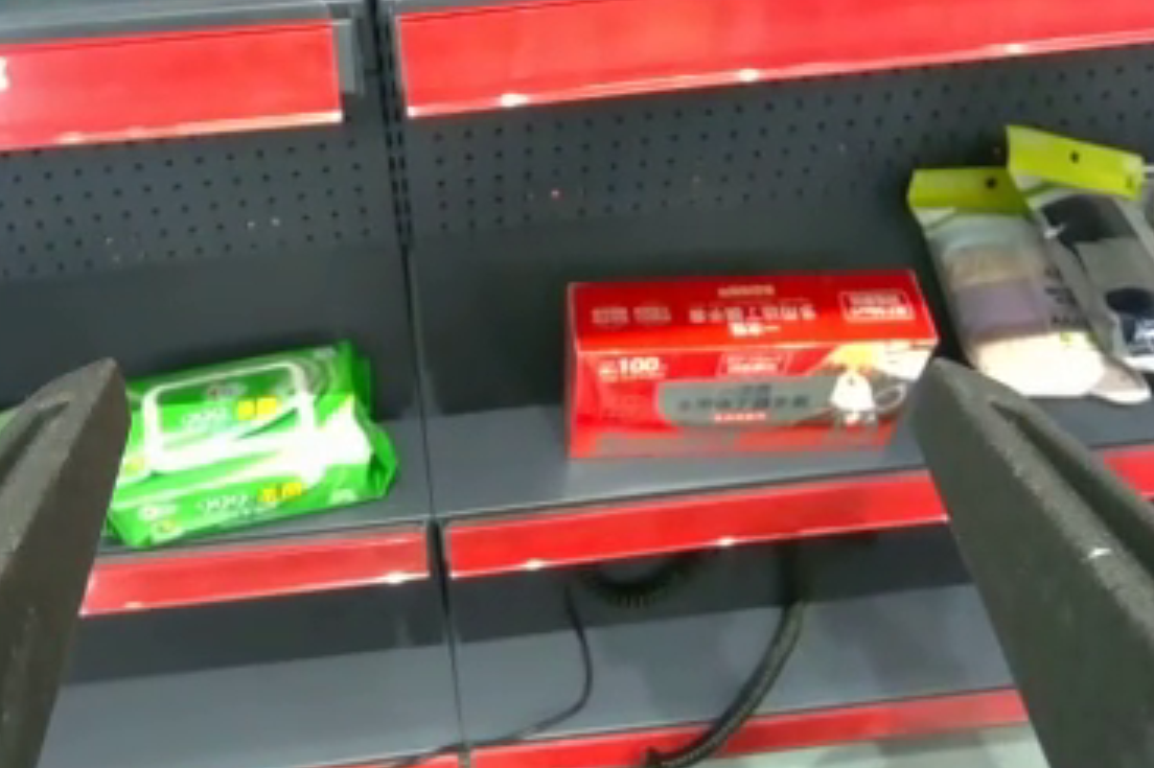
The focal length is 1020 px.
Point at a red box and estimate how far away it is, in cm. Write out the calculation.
Location: (760, 362)
Edge pixels: (573, 369), (928, 359)
Span in pixels = √((928 - 573)² + (369 - 359)²) = 355 px
Real span ≈ 21.1 cm
Depth = focal length · real span / span in pixels = 1020 · 21.1 / 355 = 60.6 cm
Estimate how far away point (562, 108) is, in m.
0.720
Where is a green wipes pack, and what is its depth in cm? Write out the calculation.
Location: (258, 446)
Edge pixels: (225, 366), (258, 522)
Span in pixels = √((258 - 225)² + (522 - 366)²) = 159 px
Real span ≈ 10.0 cm
Depth = focal length · real span / span in pixels = 1020 · 10.0 / 159 = 64.2 cm
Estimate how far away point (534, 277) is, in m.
0.758
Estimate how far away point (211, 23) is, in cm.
36.2
